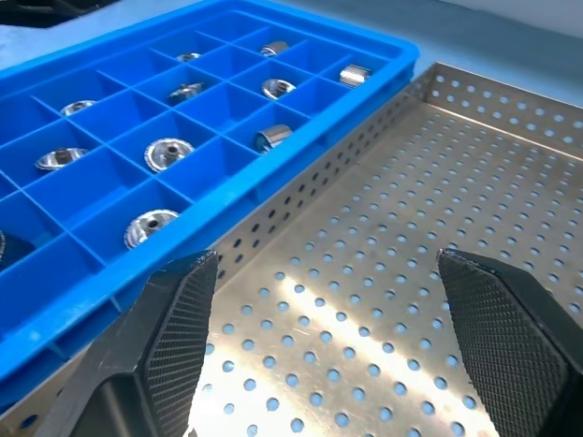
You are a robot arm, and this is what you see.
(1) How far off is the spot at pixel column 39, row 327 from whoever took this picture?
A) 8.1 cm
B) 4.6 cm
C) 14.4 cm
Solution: C)
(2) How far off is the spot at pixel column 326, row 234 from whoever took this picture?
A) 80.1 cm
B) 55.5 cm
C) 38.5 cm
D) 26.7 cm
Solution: D)
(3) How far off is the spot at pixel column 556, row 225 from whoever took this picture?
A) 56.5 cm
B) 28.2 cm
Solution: B)
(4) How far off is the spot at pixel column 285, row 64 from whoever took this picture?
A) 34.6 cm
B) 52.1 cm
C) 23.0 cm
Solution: A)
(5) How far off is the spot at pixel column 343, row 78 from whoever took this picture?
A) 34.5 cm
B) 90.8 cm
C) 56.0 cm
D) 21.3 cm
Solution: A)
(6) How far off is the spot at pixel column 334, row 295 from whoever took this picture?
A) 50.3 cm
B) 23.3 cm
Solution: B)
